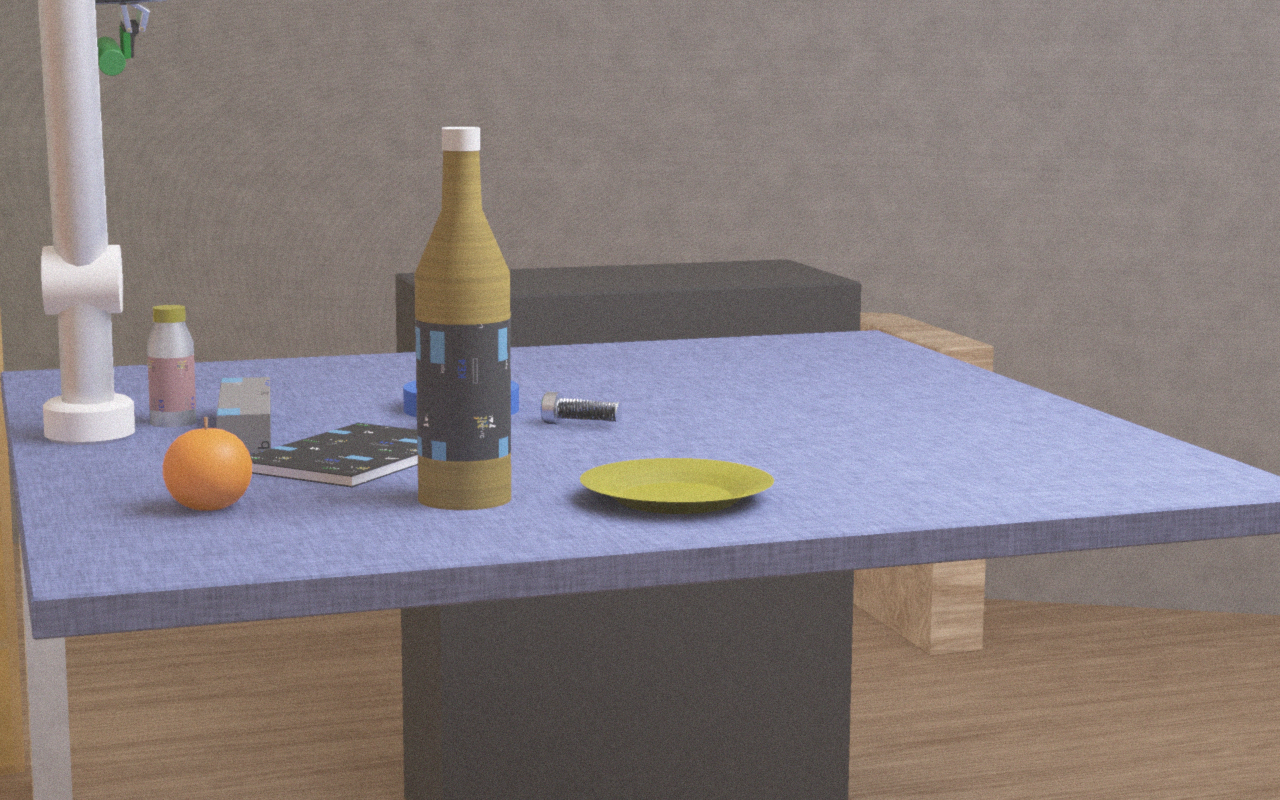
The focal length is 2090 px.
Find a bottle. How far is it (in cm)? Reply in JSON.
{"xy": [171, 369], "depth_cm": 197.1}
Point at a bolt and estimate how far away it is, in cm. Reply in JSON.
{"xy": [577, 409], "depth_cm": 198.8}
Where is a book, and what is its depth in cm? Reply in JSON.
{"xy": [341, 455], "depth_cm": 181.8}
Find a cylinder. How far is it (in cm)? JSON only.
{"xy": [110, 56], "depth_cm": 237.1}
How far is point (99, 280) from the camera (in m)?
1.883
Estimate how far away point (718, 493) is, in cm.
171.2
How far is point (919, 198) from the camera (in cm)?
462.5
